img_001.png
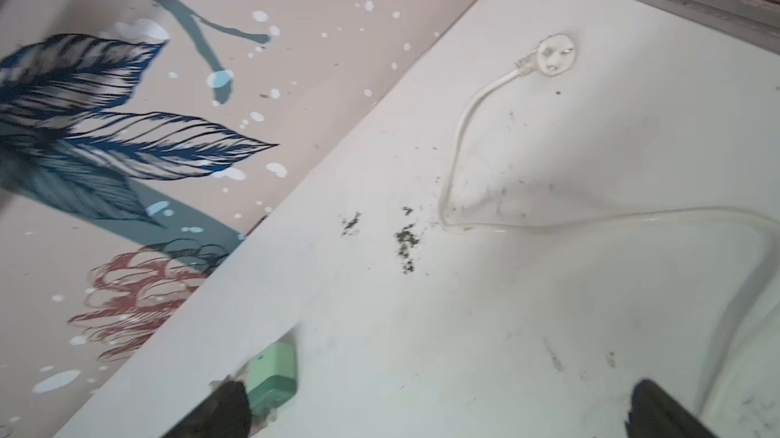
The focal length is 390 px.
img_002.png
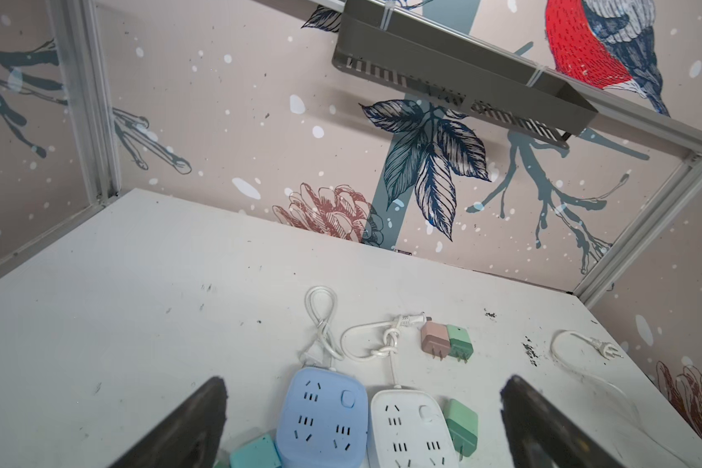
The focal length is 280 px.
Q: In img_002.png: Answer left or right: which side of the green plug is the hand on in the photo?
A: Left
